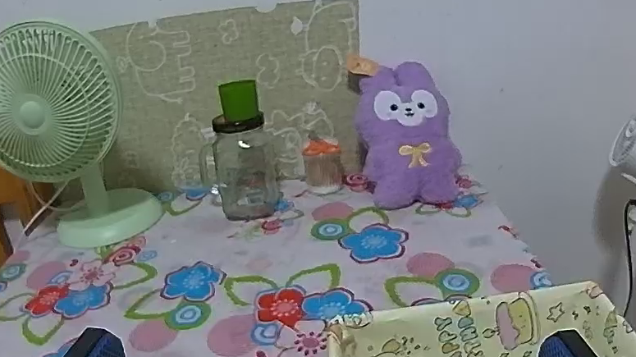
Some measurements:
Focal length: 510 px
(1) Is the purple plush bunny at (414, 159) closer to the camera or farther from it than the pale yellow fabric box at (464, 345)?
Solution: farther
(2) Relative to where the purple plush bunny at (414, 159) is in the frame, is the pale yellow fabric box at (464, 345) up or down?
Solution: down
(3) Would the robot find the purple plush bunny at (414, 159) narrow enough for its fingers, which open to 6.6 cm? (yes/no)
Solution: no
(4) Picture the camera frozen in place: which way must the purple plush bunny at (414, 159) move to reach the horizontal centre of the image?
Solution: left
